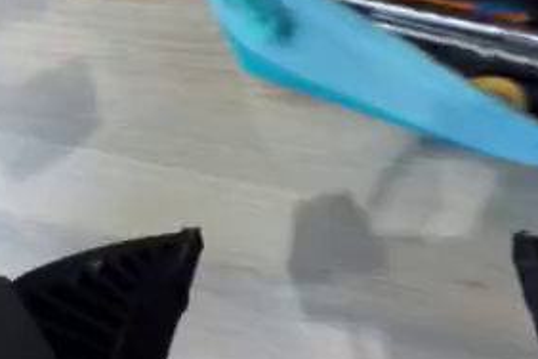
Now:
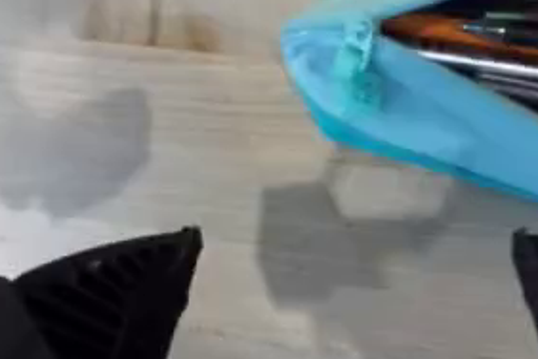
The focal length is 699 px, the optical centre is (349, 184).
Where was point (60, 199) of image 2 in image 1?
[10, 119]
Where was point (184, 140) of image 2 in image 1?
[122, 70]
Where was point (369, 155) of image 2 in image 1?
[284, 91]
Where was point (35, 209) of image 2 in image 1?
out of view
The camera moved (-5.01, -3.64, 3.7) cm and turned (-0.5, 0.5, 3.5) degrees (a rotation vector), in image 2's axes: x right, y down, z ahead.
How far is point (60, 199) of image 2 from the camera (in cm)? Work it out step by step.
Same point in image 1: (10, 119)
Lens distortion: small
With the camera's turn undone = (10, 119) rotated by (0.5, -0.5, -3.5) degrees = (-1, 134)
Shift in y = 134 - 199 = -65 px
Pixels from centre = 134 - 184 = -50 px
Depth = (focal length * move down - pixels from centre * move ahead) / shift = (699 * (-3.64) - (-50) * 3.7) / (-65) = (-2544.36 - (-185)) / (-65) = -2359.36 / (-65) = 36.3 cm
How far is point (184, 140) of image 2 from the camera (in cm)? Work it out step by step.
Same point in image 1: (122, 70)
Lens distortion: small
With the camera's turn undone = (122, 70) rotated by (0.5, -0.5, -3.5) degrees = (108, 78)
Shift in x = 108 - 184 = -76 px
Pixels from centre = 108 - 349 = -241 px
Depth = (focal length * move right - pixels from centre * move ahead) / shift = (699 * (-5.01) - (-241) * 3.7) / (-76) = (-3501.99 - (-891.7)) / (-76) = -2610.29 / (-76) = 34.3 cm
